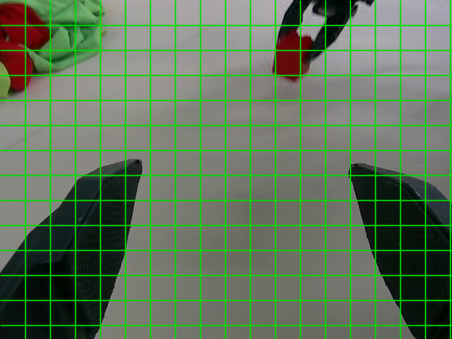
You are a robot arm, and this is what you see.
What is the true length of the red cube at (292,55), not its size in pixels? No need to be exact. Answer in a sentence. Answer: Judging from the image, the red cube at (292,55) is about 5 cm long.
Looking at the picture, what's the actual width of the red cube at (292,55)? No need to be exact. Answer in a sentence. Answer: The red cube at (292,55) measures 4 cm across.
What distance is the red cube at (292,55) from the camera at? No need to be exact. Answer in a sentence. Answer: The distance between the lens and the red cube at (292,55) is 33 cm.
